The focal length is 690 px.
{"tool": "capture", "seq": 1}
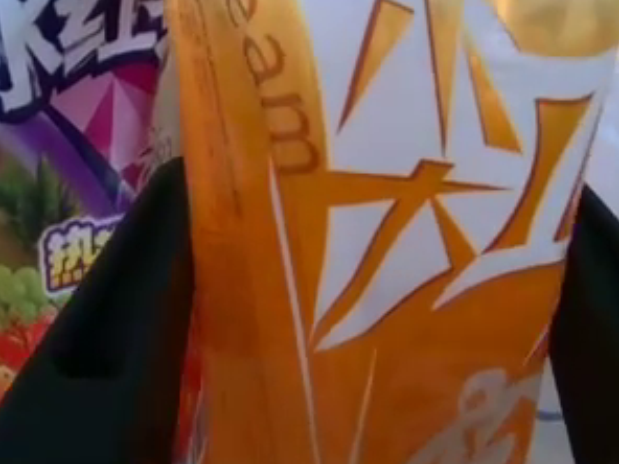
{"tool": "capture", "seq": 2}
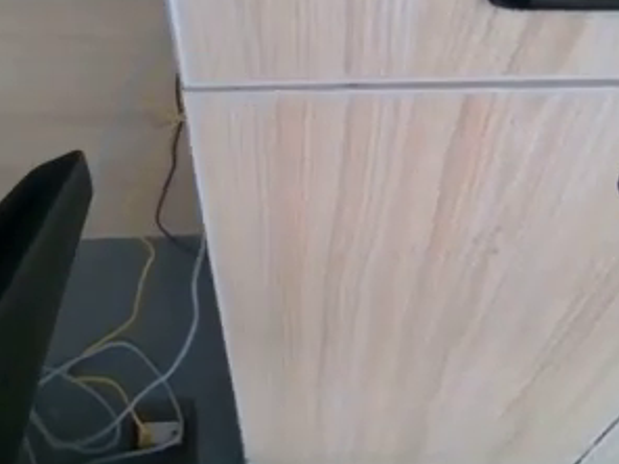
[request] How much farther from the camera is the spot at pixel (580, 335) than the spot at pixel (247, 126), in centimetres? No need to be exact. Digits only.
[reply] 28
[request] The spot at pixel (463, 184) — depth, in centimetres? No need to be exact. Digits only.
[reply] 47
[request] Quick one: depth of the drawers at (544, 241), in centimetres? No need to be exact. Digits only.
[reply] 54
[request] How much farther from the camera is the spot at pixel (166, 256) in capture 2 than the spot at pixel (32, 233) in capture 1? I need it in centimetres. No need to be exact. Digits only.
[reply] 117
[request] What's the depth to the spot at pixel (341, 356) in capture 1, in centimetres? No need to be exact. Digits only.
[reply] 9
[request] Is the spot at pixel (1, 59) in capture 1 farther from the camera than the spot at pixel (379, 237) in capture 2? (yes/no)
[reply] no
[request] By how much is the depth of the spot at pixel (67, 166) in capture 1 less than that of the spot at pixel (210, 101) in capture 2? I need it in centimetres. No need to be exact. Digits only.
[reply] 26
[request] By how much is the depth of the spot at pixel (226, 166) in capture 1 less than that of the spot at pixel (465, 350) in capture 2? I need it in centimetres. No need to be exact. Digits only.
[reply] 61
